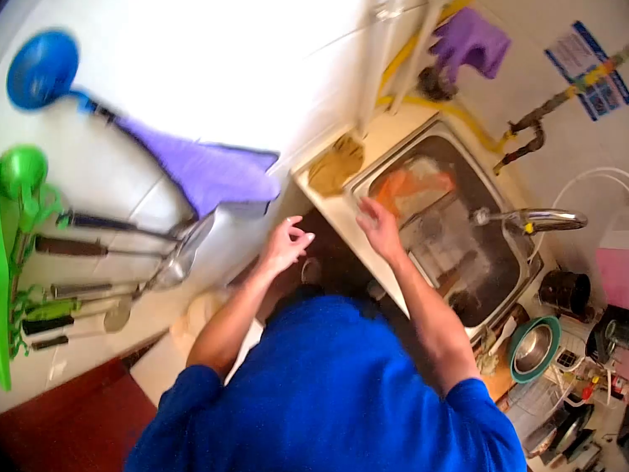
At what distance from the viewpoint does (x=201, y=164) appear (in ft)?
0.857

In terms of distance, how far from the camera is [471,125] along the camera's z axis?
64.5cm

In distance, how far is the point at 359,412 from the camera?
22.2cm

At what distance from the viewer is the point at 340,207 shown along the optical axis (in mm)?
717

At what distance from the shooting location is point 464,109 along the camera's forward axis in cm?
62.8

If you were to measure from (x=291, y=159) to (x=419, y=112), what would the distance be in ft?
1.420

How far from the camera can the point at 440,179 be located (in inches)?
33.65

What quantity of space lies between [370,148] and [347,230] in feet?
0.810

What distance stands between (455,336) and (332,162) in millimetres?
539

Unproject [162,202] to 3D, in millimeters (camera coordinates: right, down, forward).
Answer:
(-253, -54, 369)

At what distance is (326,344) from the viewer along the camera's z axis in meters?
0.354

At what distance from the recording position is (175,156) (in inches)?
8.60

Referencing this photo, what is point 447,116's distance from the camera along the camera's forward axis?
659mm

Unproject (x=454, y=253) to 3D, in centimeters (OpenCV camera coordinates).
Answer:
(53.1, 7.1, 86.8)

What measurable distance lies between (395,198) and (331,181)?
0.954 feet

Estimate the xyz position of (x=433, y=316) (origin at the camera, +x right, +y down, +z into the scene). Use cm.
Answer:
(21.0, 14.5, 40.6)
